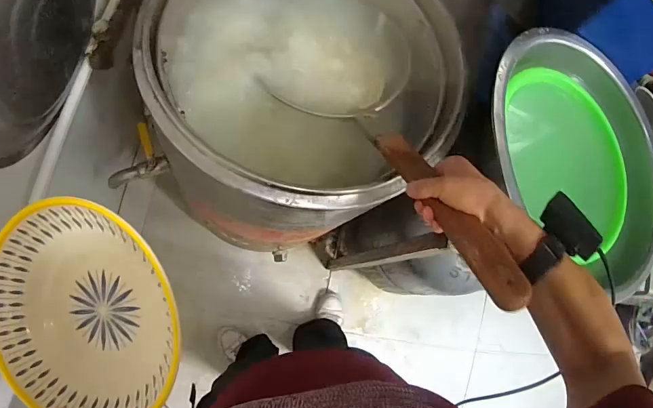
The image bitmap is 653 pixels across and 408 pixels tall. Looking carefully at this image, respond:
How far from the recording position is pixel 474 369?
140.6 cm

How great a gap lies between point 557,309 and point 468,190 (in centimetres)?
14.3

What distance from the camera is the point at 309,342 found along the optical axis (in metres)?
1.075

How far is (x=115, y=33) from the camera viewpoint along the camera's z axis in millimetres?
659

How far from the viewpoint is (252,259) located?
1254mm

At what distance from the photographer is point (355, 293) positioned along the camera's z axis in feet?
4.389

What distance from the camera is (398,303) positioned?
1395mm

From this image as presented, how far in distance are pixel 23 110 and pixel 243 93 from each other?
0.341 m

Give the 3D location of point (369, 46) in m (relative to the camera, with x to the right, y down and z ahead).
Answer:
(0.083, -0.272, 0.692)

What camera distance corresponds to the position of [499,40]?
663 mm

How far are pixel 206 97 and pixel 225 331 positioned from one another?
2.706ft

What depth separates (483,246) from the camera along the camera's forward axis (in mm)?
350

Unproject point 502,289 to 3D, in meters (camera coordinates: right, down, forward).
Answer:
(0.148, 0.069, 0.318)

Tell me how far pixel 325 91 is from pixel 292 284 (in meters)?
0.778

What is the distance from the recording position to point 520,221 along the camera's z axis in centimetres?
35.8

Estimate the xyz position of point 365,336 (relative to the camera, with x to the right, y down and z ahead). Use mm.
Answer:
(133, 416, 1273)
